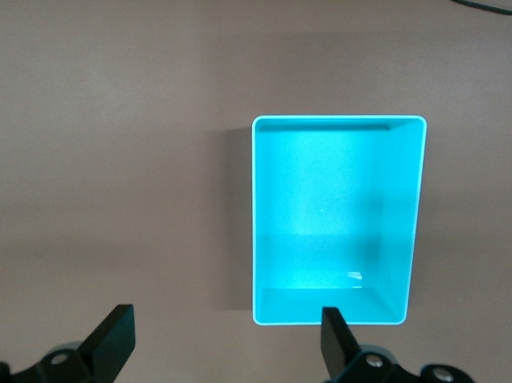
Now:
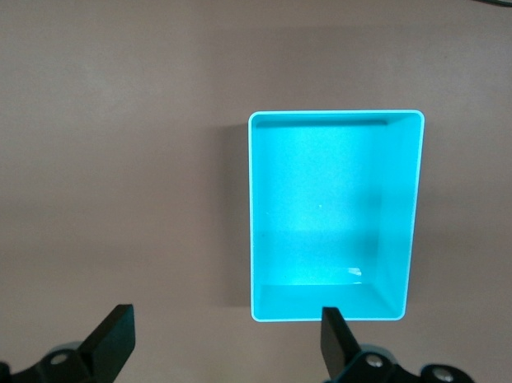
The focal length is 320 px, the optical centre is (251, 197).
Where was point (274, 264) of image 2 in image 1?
[276, 268]
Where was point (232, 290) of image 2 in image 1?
[234, 293]
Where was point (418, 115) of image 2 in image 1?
[420, 121]
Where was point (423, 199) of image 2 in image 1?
[424, 204]
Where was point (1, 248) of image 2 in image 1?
[2, 249]
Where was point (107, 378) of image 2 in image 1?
on the gripper
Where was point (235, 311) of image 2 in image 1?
[236, 315]
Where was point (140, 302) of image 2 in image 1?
[140, 304]
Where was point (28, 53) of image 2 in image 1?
[33, 55]
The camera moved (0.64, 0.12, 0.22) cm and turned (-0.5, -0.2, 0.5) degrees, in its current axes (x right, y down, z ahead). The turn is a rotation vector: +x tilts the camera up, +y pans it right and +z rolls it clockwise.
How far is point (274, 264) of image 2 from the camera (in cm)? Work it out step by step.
Same point in image 1: (276, 268)
Lens distortion: small
Corrected for the turn = (276, 268) rotated by (0.5, 0.2, -0.5) degrees = (278, 265)
Disparity in x = 278 - 274 = 4 px, too small to triangulate
Estimated depth ≈ 57.9 cm
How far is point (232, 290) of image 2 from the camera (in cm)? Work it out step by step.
Same point in image 1: (234, 293)
Lens distortion: small
Corrected for the turn = (234, 293) rotated by (0.5, 0.2, -0.5) degrees = (236, 290)
Disparity in x = 236 - 232 = 4 px, too small to triangulate
Estimated depth ≈ 59.0 cm
